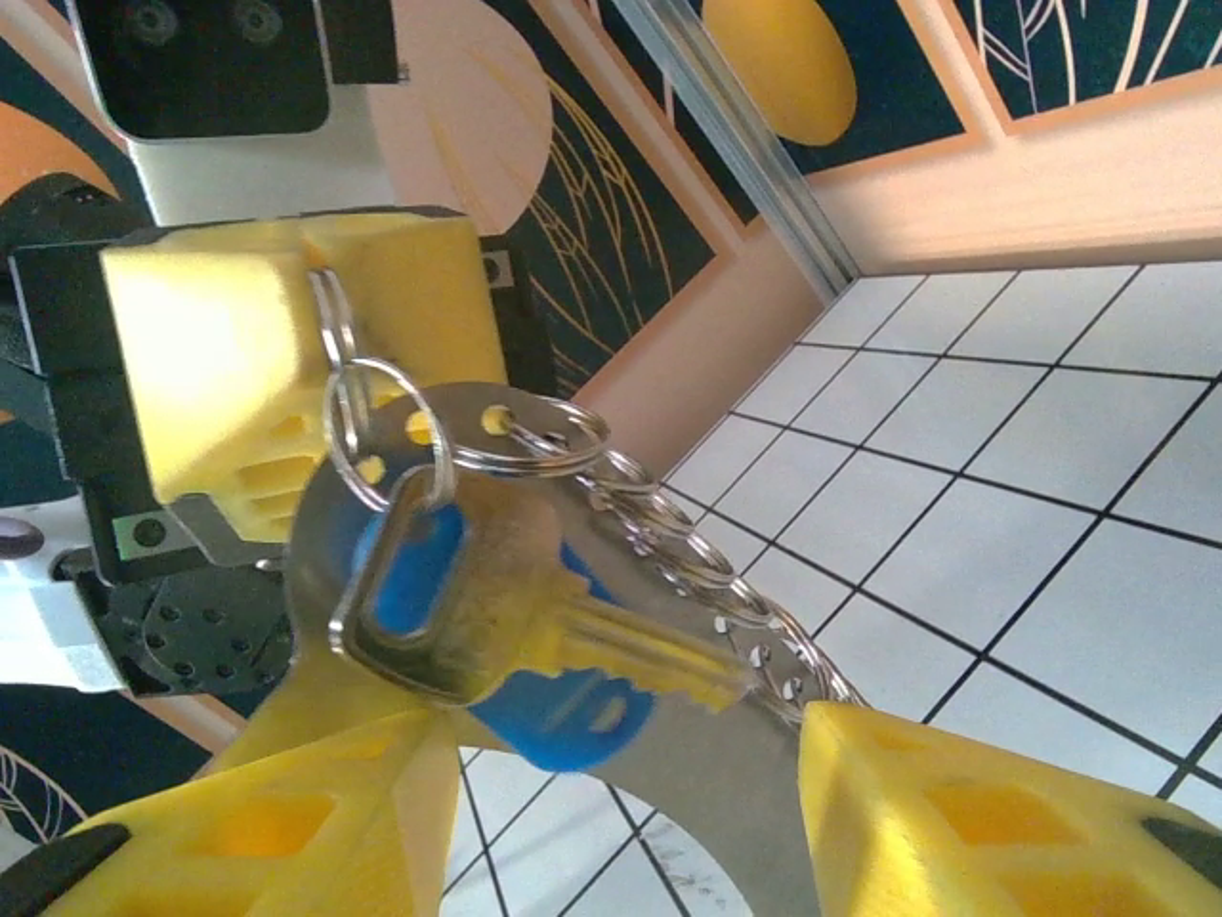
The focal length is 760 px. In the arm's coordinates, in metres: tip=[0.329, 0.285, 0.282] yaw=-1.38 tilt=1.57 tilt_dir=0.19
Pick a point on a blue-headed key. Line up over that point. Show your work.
Blue-headed key: at (478, 593)
Spot straight below the gripper: (627, 744)
Gap right in the picture ≈ 0.002 m
Gap up in the picture ≈ -0.001 m
Picture right, in the arm's axes = (cos(yaw), sin(yaw)) = (cos(-1.38), sin(-1.38)) = (0.190, -0.982)
Picture up, in the arm's axes = (-sin(yaw), cos(yaw)) = (0.982, 0.190)
Move = gap right × picture right + gap up × picture up = 0.002 × (0.190, -0.982) + (-0.001) × (0.982, 0.190) = (-0.001, -0.002) m
Target = tip + move = (0.329, 0.285) + (-0.001, -0.002) = (0.328, 0.283) m
Distance to move = √((-0.001)² + (-0.002)²) = 0.002 m
Lined up already (within 0.02 m)? 0.002 < 0.02, so yes
